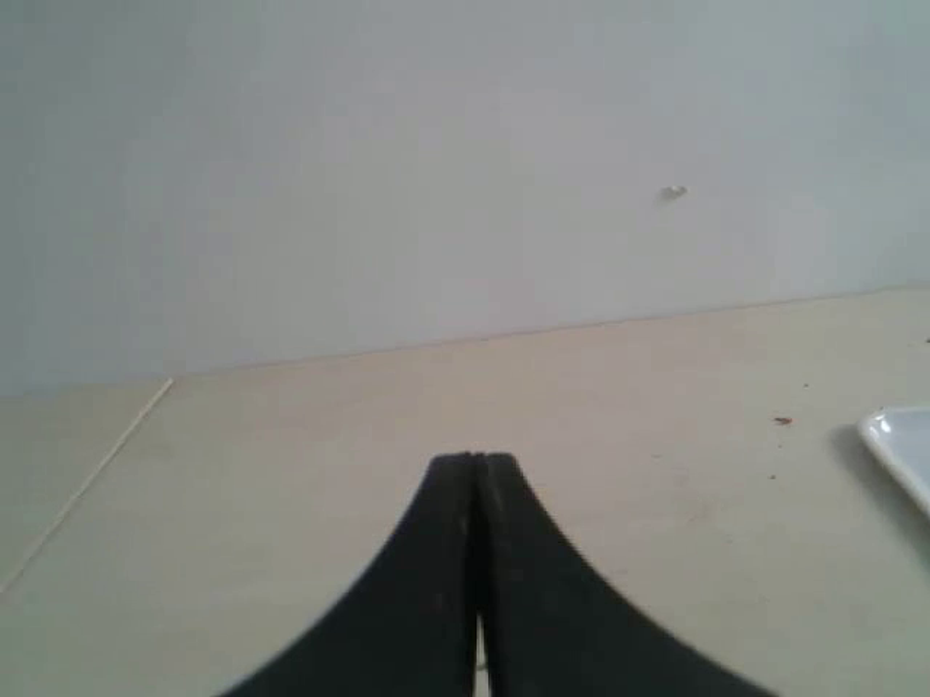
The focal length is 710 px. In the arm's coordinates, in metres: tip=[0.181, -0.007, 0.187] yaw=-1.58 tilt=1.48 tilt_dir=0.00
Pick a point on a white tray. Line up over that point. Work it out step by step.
White tray: pixel (895, 434)
Spot straight below the gripper: below the picture
Error right in the picture ≈ 0.256 m
Error up in the picture ≈ 0.294 m
Picture right, in the arm's axes = (cos(yaw), sin(yaw)) = (cos(-1.58), sin(-1.58)) = (-0.009, -1.000)
Picture up, in the arm's axes = (-sin(yaw), cos(yaw)) = (1.000, -0.009)
Move = error right * picture right + error up * picture up = 0.256 * (-0.009, -1.000) + 0.294 * (1.000, -0.009) = (0.292, -0.259) m
New position = tip + move = (0.181, -0.007) + (0.292, -0.259) = (0.473, -0.266) m
Distance to move = sqrt(0.292^2 + (-0.259)^2) = 0.390 m
Already lined up (within 0.02 m)? 0.390 >= 0.02, so no
